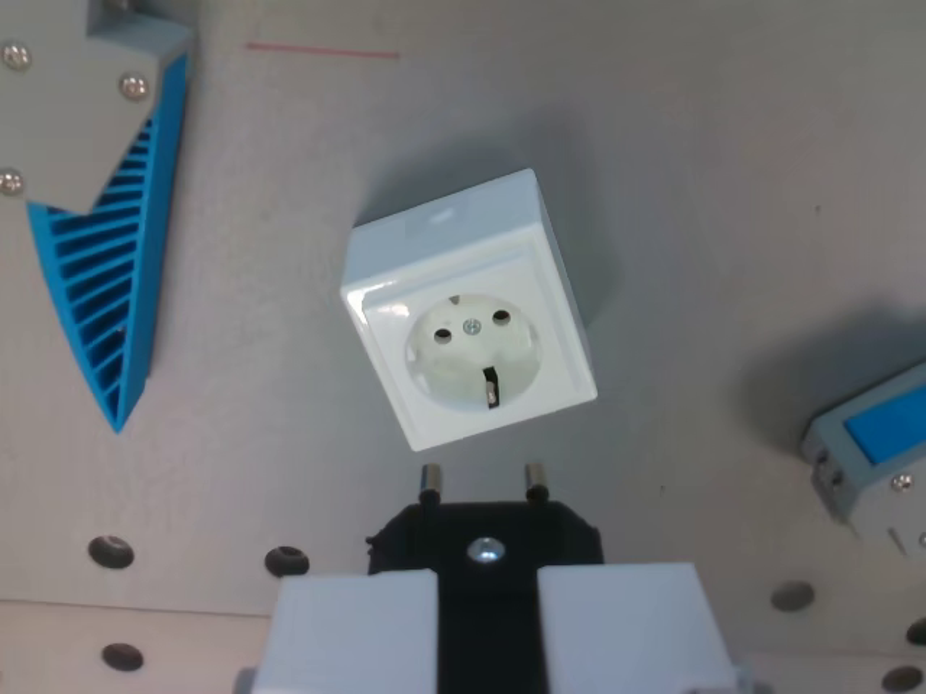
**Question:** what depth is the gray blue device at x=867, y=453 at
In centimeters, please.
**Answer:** 30.0

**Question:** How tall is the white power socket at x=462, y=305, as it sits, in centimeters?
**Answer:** 5.0

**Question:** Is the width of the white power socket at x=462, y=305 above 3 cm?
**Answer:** Yep.

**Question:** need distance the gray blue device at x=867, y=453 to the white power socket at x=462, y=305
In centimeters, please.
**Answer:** 14.8

